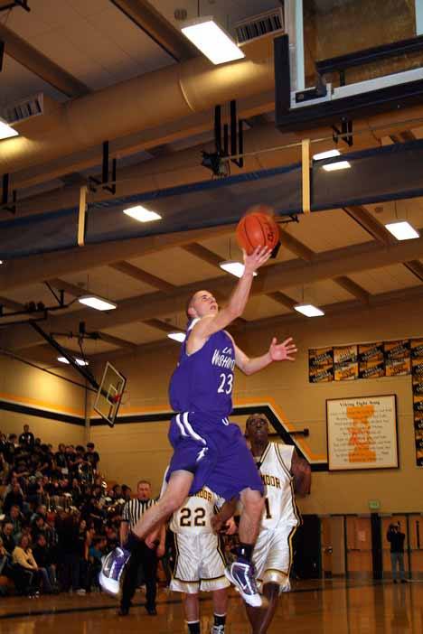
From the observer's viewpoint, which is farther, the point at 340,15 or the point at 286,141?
the point at 286,141

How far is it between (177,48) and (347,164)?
4.70 meters

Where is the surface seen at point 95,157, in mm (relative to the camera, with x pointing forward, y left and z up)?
(15953, 2232, 3065)

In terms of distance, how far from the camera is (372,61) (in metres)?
6.95

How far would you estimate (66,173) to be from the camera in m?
16.5

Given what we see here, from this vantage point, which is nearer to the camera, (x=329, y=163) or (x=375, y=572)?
(x=329, y=163)

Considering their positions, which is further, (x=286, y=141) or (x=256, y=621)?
(x=286, y=141)

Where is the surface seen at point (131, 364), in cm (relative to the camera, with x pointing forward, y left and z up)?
(2922, 282, -167)

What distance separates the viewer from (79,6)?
39.3 feet

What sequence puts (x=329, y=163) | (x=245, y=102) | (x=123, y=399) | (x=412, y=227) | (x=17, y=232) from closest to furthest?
1. (x=329, y=163)
2. (x=17, y=232)
3. (x=245, y=102)
4. (x=412, y=227)
5. (x=123, y=399)

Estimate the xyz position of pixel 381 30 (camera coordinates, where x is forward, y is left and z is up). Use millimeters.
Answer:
(6926, -1421, 2394)

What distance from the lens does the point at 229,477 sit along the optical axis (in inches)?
239

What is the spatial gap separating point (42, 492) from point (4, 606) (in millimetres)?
7480

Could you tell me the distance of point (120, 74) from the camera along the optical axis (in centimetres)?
1388

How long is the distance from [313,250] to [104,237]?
11.4 metres

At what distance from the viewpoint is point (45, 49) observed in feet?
42.9

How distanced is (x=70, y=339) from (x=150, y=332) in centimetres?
271

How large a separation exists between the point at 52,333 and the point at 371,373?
9.77 metres

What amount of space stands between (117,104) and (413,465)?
1534 cm

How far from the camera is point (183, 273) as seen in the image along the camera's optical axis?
22.6 m

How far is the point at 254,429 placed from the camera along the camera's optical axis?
298 inches

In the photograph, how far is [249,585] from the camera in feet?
19.6

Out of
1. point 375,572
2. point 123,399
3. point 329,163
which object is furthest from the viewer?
point 123,399
